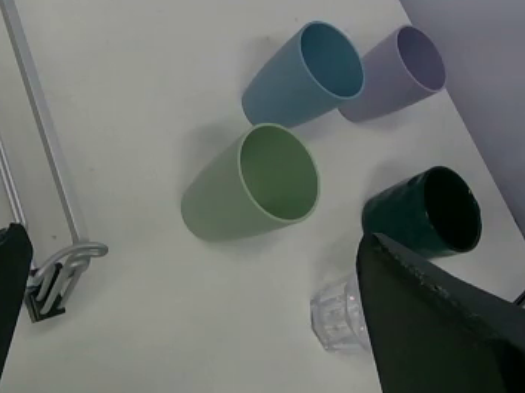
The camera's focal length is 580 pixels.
Which image half, left or right, should the arm drop a lid in so it shares a side with the part of the dish rack at <57, 273>? -> Left
Suppose the light blue cup at <310, 92> is slid to the right in the camera's view while the gripper stays still. Relative to the gripper, is the light blue cup at <310, 92> moving toward it or away from it? -> Away from it
If you faced the camera, which of your ears, left or right, would be nearer to the dish rack at <57, 273>? -> Right
Which way, right or left, would I slide the gripper in a photo edit to move it away from the light blue cup at <310, 92>? -> Left
